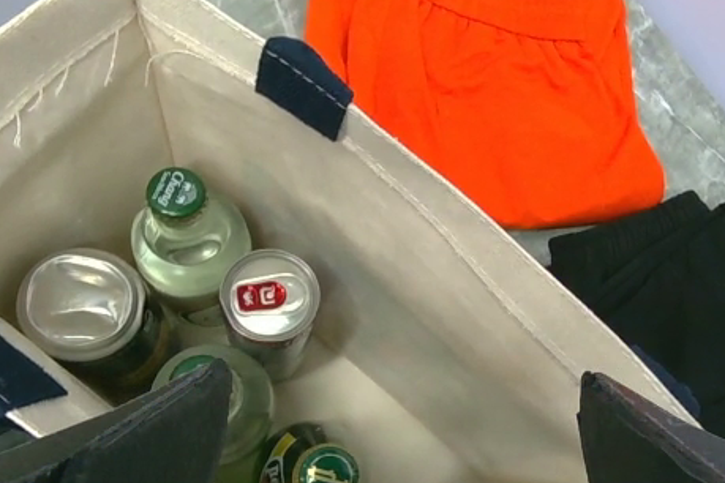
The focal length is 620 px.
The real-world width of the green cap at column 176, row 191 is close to 2.7 cm.
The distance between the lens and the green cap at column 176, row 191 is 29.1 cm.
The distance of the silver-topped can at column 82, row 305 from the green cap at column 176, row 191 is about 6.8 cm.
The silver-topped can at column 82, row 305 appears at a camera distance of 28.6 cm.
